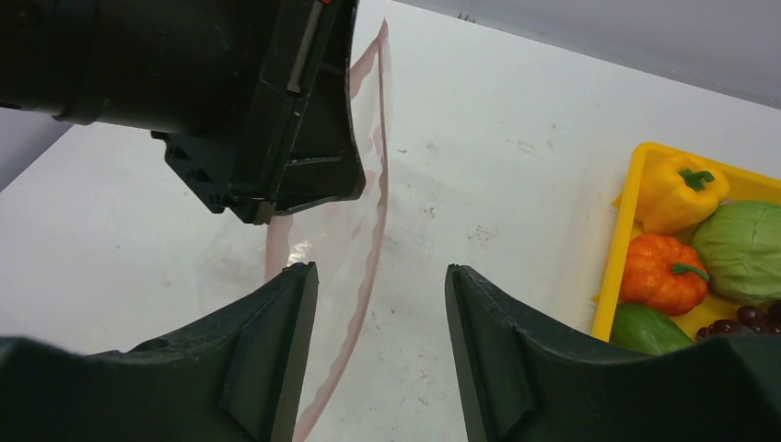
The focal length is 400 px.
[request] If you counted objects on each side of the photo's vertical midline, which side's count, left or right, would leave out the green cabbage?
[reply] left
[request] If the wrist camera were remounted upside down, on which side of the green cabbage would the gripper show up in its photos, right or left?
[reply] right
